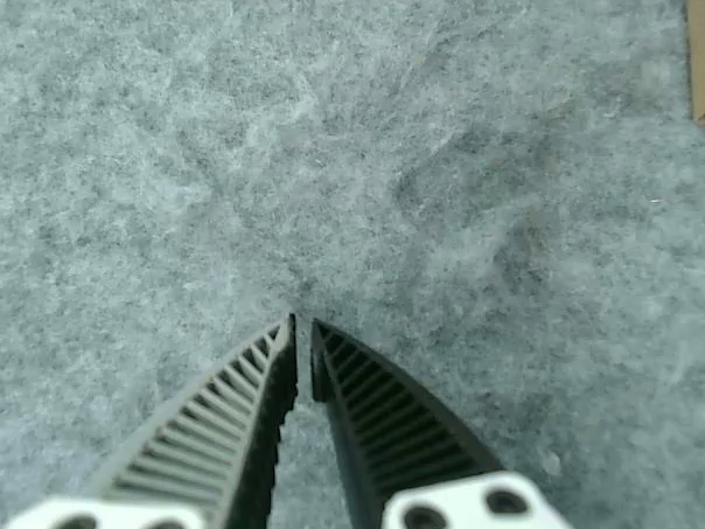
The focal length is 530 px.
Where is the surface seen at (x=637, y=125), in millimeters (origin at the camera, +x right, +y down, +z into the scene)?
(83, -40, 154)

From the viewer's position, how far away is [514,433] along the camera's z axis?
0.134 meters

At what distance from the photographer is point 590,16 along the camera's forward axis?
16.3 centimetres

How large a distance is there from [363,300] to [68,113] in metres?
0.103

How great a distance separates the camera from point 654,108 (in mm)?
156

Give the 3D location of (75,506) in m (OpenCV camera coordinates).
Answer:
(-0.037, 0.032, 0.070)

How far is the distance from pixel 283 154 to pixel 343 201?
23mm

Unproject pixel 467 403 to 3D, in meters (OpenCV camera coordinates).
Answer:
(0.030, 0.036, 0.136)

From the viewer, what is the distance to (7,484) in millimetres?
135

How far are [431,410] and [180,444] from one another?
44 mm

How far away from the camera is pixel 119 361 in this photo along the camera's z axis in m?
0.141

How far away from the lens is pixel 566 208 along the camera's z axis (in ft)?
0.488

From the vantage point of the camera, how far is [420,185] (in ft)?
0.492

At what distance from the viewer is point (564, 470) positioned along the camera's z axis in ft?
0.434

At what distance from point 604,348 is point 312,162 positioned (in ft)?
0.309

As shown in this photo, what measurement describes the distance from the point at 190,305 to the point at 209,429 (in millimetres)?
56

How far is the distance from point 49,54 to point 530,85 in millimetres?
145

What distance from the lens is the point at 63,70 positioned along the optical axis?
0.160m
